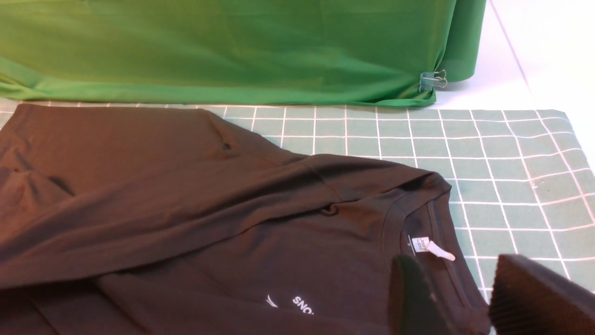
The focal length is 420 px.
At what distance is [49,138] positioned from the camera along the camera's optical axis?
2.102ft

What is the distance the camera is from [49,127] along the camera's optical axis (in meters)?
0.657

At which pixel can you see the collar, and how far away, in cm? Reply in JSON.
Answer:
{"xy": [386, 232], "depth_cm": 51.2}

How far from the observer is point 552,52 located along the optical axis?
0.766 metres

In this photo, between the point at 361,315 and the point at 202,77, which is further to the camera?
the point at 202,77

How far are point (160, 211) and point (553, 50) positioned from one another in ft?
2.406

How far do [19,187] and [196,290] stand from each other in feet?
1.014

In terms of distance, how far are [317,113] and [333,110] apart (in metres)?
0.027

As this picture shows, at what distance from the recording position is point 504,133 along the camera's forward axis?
62.8 centimetres

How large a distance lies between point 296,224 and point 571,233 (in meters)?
0.331

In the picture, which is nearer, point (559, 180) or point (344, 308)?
point (344, 308)

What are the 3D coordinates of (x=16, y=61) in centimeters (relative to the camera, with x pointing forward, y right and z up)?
(69.4, -47.7, 18.7)

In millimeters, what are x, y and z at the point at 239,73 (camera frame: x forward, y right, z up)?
(679, -107, 163)

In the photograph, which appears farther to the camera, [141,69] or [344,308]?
[141,69]

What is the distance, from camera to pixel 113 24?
63.2 cm

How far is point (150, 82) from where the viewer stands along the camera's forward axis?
2.312ft

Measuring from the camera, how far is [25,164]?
60.8 cm

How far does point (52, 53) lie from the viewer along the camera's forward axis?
0.677m
